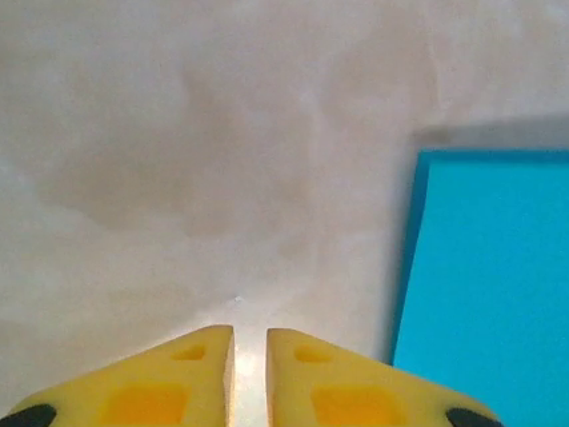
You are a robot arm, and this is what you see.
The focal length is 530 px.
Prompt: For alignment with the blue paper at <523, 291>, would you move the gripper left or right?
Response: Right

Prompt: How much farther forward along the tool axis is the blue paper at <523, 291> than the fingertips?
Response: 3.7 cm

